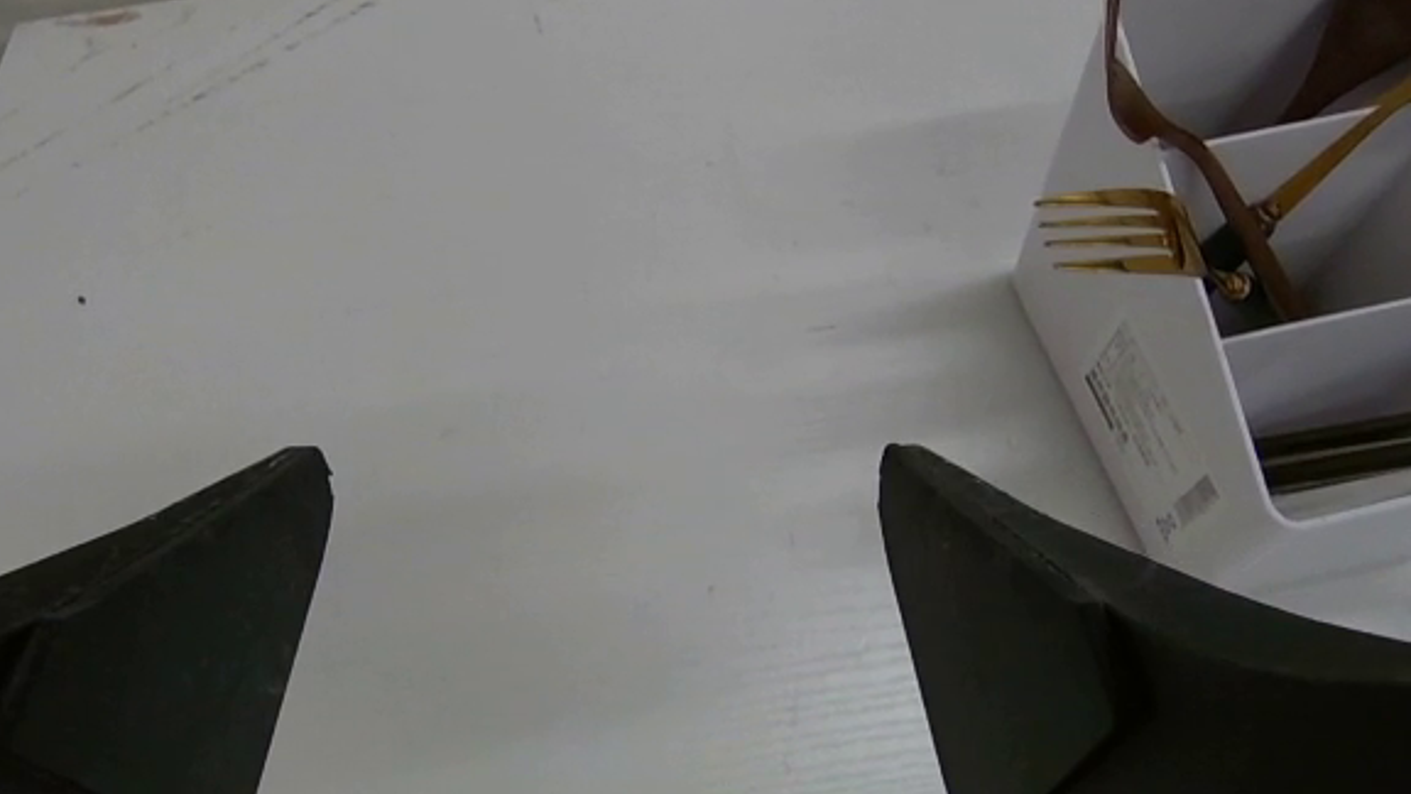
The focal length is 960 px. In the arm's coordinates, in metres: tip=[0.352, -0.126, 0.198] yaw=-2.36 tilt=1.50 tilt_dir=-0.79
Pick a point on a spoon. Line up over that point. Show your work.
Spoon: at (1365, 40)
Where the gripper would land: (664, 752)
Gap right in the picture ≈ 0.219 m
Gap up in the picture ≈ 0.165 m
Picture right, in the arm's axes = (cos(yaw), sin(yaw)) = (cos(-2.36), sin(-2.36)) = (-0.710, -0.704)
Picture up, in the arm's axes = (-sin(yaw), cos(yaw)) = (0.704, -0.710)
Move = gap right * picture right + gap up * picture up = 0.219 * (-0.710, -0.704) + 0.165 * (0.704, -0.710) = (-0.039, -0.271) m
New position = tip + move = (0.352, -0.126) + (-0.039, -0.271) = (0.313, -0.397) m
Distance to move = sqrt((-0.039)^2 + (-0.271)^2) = 0.274 m
Lined up already (within 0.02 m)? 0.274 >= 0.02, so no
